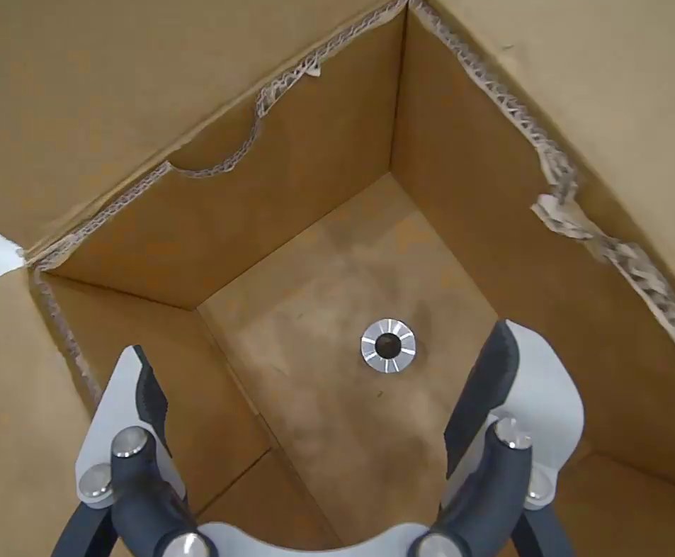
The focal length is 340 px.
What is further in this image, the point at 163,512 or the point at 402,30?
the point at 402,30

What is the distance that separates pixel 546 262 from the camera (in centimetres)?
19.5

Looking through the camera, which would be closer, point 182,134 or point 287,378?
point 182,134

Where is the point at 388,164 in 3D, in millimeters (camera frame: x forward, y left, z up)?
(311, -41, 95)

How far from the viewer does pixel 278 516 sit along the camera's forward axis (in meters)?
0.22

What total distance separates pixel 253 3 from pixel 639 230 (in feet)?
0.62

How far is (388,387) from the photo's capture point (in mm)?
282

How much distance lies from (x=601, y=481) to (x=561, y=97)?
24.6 cm

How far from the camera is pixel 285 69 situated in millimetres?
178

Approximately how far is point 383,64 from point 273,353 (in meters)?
0.23

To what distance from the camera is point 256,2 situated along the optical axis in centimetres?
15.5

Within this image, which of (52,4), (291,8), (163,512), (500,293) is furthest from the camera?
(500,293)

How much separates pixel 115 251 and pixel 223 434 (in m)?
0.14

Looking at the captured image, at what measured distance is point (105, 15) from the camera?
133 mm

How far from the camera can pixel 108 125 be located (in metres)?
0.15

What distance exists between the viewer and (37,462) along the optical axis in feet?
0.45

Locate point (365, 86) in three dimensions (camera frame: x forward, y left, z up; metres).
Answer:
(0.214, -0.014, 0.112)

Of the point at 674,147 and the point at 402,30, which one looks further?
the point at 402,30

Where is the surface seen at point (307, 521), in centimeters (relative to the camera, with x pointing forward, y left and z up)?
(24.5, 2.5, -18.7)

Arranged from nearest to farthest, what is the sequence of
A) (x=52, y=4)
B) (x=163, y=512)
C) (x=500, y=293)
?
(x=163, y=512) → (x=52, y=4) → (x=500, y=293)

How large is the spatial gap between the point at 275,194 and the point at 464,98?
13.4 centimetres

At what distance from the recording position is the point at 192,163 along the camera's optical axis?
187 mm

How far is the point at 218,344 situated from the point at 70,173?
183 millimetres
